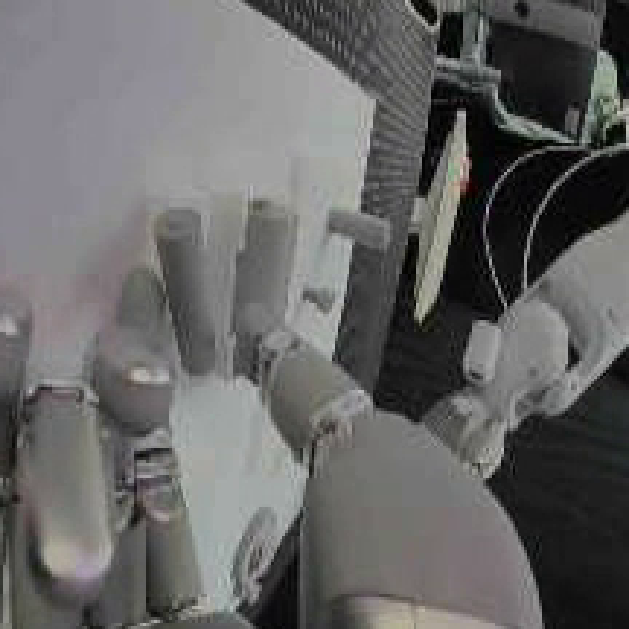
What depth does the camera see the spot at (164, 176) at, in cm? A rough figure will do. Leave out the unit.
13
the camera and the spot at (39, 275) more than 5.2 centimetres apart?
Yep.
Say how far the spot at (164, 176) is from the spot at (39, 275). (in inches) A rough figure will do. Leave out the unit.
2
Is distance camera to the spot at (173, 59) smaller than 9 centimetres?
Nope.
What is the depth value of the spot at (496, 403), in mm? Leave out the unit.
443
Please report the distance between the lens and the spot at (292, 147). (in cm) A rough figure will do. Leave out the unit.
21
